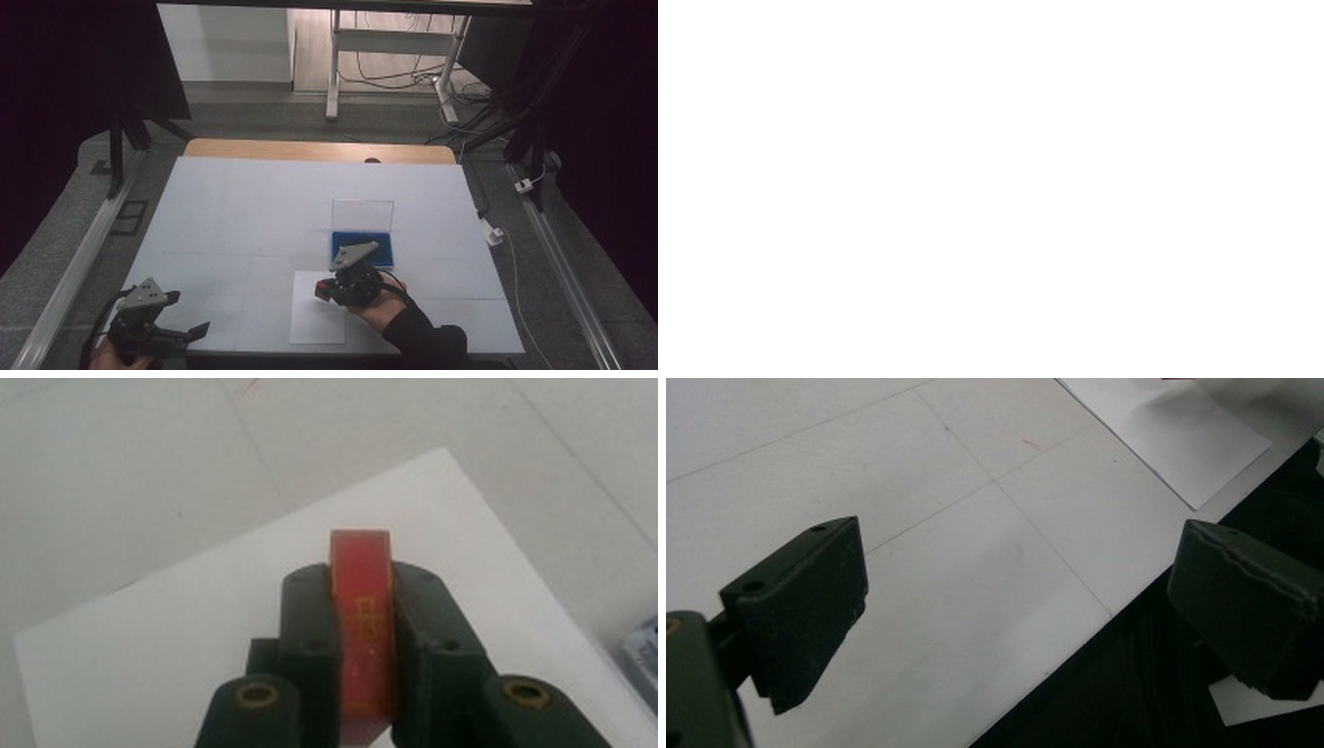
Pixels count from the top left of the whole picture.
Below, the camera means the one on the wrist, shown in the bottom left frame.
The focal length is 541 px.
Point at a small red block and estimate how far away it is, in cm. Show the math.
Location: (361, 637)
Edge pixels: (360, 530), (368, 743)
Size in the image = √((368 − 360)² + (743 − 530)²) = 213 px
Actual size ≈ 4.0 cm
Depth = focal length × actual size ÷ size in the image = 541 × 4.0 ÷ 213 = 10.2 cm
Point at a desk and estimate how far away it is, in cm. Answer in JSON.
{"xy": [589, 418], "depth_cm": 17.8}
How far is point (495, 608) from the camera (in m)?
0.152
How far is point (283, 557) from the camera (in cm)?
16.6
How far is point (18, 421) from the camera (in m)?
0.203
